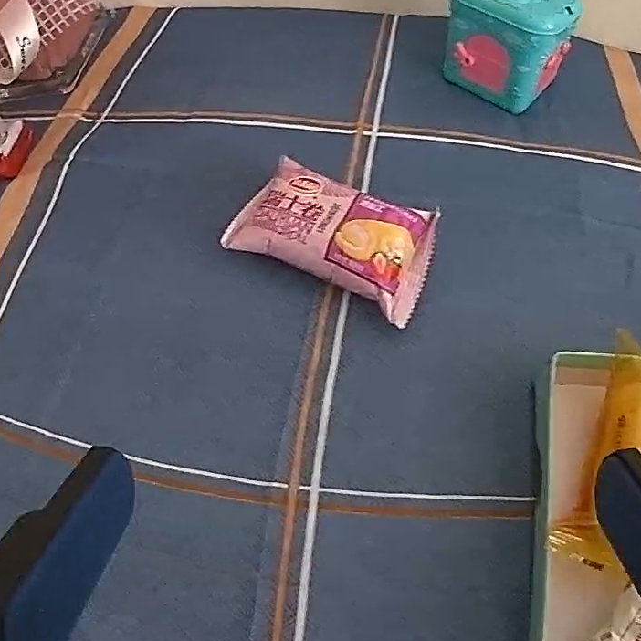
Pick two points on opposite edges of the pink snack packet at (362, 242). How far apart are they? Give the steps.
True size: about 9.9 cm
Edges: (256, 194), (426, 272)
Size in pixels = sqrt((426 - 256)^2 + (272 - 194)^2) = 187 px
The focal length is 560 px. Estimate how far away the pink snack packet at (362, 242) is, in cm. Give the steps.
Depth = focal length * true size / size in pixels = 560 * 9.9 / 187 = 29.6 cm
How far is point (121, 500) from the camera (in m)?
0.097
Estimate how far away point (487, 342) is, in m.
0.284
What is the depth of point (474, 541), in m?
0.232
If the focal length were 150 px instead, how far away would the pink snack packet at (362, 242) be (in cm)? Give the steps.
Depth = focal length * true size / size in pixels = 150 * 9.9 / 187 = 7.9 cm
